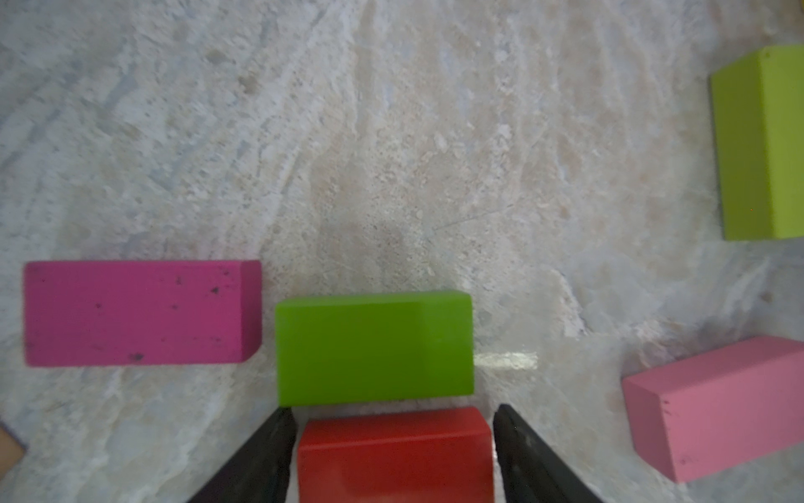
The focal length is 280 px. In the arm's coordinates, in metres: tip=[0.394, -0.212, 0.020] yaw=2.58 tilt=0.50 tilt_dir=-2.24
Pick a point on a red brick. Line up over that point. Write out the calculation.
Red brick: at (394, 455)
Where the gripper would land: (396, 415)
Error right in the image ≈ 0.000 m
Error up in the image ≈ -0.007 m
Image right, in the arm's axes = (cos(yaw), sin(yaw)) = (cos(2.58), sin(2.58)) = (-0.846, 0.533)
Image up, in the arm's axes = (-sin(yaw), cos(yaw)) = (-0.533, -0.846)
Move = error right × image right + error up × image up = 0.000 × (-0.846, 0.533) + (-0.007) × (-0.533, -0.846) = (0.004, 0.006) m
New position = tip + move = (0.394, -0.212) + (0.004, 0.006) = (0.398, -0.206) m
Length of the move = √(0.004² + 0.006²) = 0.007 m
Lined up to begin with (within 0.02 m)? 0.007 < 0.02, so yes
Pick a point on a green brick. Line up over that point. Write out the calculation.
Green brick: at (374, 348)
Where the gripper would land: (396, 415)
Error right in the image ≈ -0.007 m
Error up in the image ≈ 0.024 m
Image right, in the arm's axes = (cos(yaw), sin(yaw)) = (cos(2.58), sin(2.58)) = (-0.846, 0.533)
Image up, in the arm's axes = (-sin(yaw), cos(yaw)) = (-0.533, -0.846)
Move = error right × image right + error up × image up = -0.007 × (-0.846, 0.533) + 0.024 × (-0.533, -0.846) = (-0.007, -0.024) m
New position = tip + move = (0.394, -0.212) + (-0.007, -0.024) = (0.387, -0.236) m
Length of the move = √((-0.007)² + (-0.024)²) = 0.025 m
Lined up to begin with (within 0.02 m)? 0.025 ≥ 0.02, so no
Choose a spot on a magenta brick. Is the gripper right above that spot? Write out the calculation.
Magenta brick: at (135, 313)
Where the gripper would land: (396, 415)
Error right in the image ≈ -0.075 m
Error up in the image ≈ 0.034 m
Image right, in the arm's axes = (cos(yaw), sin(yaw)) = (cos(2.58), sin(2.58)) = (-0.846, 0.533)
Image up, in the arm's axes = (-sin(yaw), cos(yaw)) = (-0.533, -0.846)
Move = error right × image right + error up × image up = -0.075 × (-0.846, 0.533) + 0.034 × (-0.533, -0.846) = (0.045, -0.069) m
New position = tip + move = (0.394, -0.212) + (0.045, -0.069) = (0.439, -0.281) m
Length of the move = √(0.045² + (-0.069)²) = 0.082 m
Lined up (within 0.02 m)? 0.082 ≥ 0.02, so no
